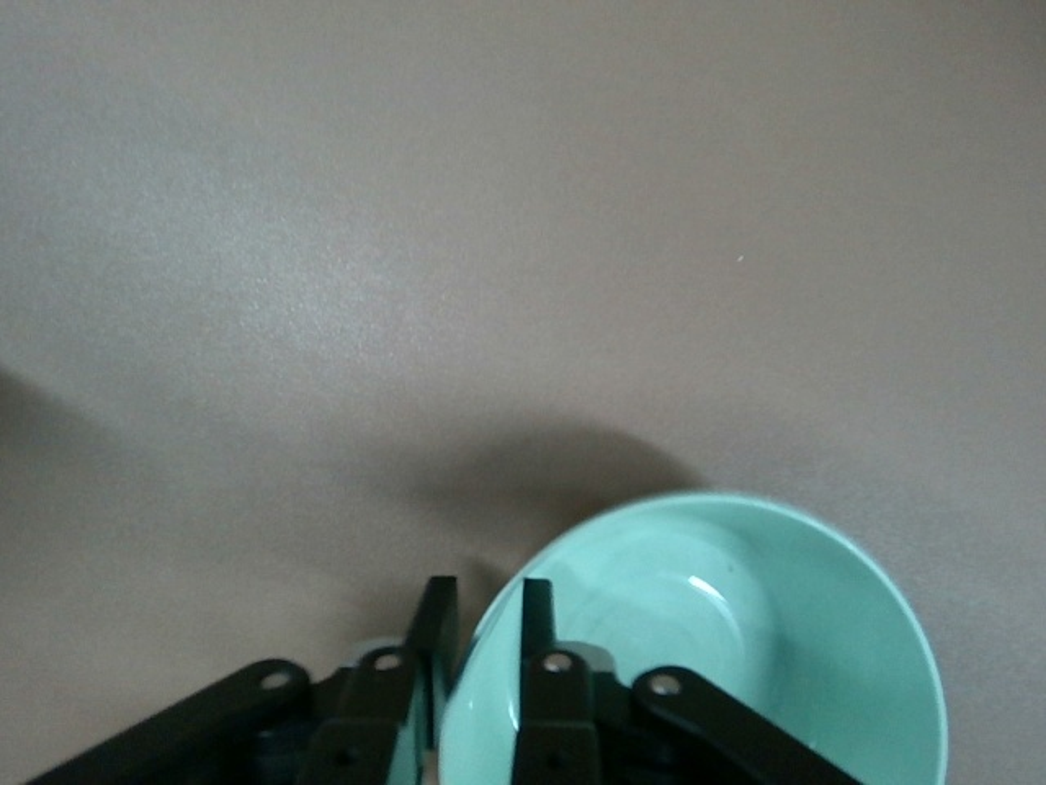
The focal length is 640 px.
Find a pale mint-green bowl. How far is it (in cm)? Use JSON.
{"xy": [739, 589], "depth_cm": 17.7}
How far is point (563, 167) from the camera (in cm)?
18.8
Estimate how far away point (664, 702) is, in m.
0.105
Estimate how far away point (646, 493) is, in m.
0.191
